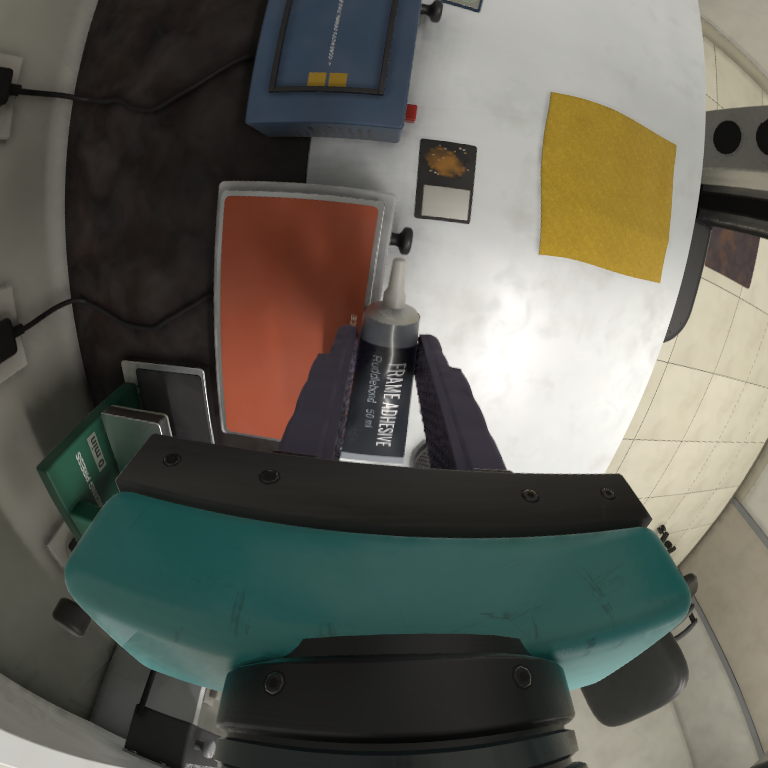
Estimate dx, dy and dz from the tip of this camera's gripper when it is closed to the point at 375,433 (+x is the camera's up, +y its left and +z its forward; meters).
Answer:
(-0.053, 0.007, 0.021)

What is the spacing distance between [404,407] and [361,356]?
44 mm

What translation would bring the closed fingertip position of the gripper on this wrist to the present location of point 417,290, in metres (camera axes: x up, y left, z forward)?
(0.061, -0.028, 0.094)

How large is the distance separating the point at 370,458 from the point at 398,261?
13.8 cm

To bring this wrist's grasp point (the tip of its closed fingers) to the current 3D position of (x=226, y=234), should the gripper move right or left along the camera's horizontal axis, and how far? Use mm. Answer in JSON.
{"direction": "left", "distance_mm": 108}

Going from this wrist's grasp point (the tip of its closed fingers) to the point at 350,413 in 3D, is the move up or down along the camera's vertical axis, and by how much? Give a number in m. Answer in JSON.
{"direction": "down", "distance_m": 0.039}

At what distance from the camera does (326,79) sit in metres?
0.173

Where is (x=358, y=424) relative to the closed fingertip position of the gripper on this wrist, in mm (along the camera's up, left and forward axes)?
(-46, 18, 17)

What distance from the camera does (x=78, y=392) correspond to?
32.4 centimetres

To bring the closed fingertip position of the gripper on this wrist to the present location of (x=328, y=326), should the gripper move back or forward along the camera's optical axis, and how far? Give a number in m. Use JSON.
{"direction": "forward", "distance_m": 0.034}

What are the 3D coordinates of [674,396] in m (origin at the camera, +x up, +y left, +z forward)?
(-0.057, -1.317, 1.232)

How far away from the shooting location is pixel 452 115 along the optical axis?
0.753 feet

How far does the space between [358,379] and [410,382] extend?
3.0 centimetres

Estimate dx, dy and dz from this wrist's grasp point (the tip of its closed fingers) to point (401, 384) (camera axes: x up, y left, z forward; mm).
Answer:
(-21, -9, -4)

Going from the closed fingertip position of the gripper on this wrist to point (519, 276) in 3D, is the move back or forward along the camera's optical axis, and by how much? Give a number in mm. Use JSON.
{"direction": "forward", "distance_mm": 87}

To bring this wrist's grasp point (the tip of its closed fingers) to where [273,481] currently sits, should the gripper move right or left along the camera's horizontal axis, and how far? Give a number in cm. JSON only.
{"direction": "left", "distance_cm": 2.4}

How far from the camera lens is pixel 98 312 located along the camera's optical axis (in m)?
0.298

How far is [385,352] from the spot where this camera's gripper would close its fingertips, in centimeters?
2.2

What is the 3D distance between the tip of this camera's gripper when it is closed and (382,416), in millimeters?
42

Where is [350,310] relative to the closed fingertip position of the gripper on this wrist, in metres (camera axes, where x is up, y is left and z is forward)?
(0.029, 0.024, 0.029)
